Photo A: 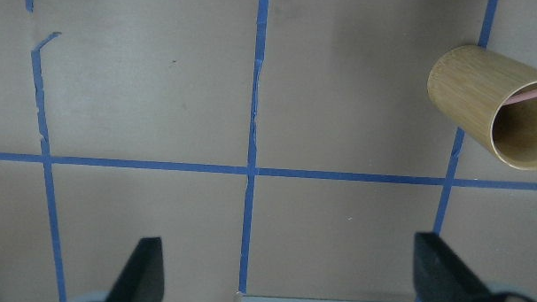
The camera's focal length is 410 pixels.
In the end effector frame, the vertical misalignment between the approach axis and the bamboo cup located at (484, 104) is 2.9 cm up.
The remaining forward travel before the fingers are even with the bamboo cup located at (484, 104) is 18.9 cm.
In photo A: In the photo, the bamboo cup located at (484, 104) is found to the right of the gripper.
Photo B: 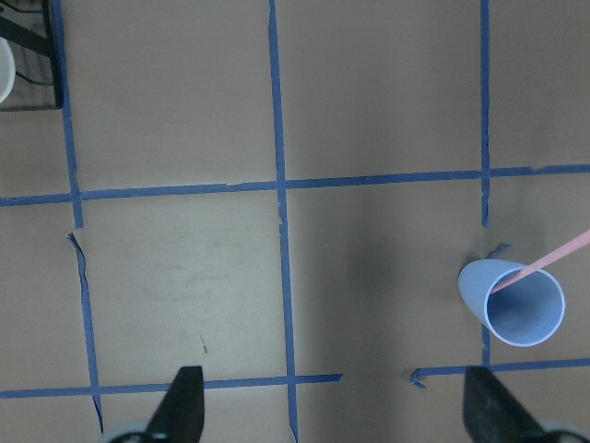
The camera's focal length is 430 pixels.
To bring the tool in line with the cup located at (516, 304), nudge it right.
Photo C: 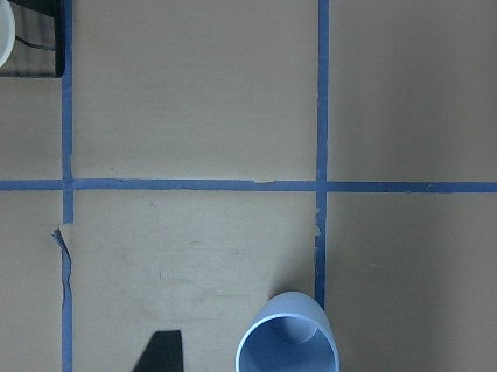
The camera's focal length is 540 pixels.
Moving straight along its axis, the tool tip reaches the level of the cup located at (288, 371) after 29.0 cm.
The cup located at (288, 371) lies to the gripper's left.
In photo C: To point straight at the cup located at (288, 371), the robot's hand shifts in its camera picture down.
